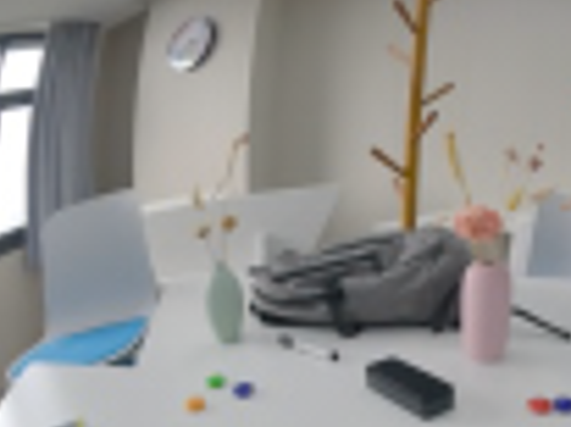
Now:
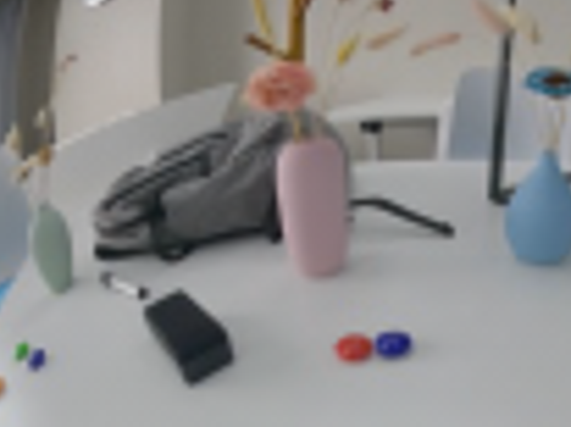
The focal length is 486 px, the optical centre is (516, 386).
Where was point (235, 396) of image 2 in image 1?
out of view
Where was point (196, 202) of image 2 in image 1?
[375, 293]
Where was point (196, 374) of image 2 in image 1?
[428, 413]
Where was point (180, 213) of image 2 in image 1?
[360, 299]
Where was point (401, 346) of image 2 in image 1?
[570, 406]
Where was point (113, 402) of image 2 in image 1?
[353, 425]
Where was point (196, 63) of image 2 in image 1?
[280, 154]
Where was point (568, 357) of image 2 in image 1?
out of view
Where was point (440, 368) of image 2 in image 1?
out of view
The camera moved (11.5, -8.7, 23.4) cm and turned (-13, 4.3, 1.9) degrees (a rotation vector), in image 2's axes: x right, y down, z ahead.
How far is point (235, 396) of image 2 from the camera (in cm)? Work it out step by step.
In image 1: out of view, so can't triangulate
Depth ≈ 33.8 cm
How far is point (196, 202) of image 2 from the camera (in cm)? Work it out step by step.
In image 1: (375, 293)
Lens distortion: too large to triangulate
Depth ≈ 52.4 cm
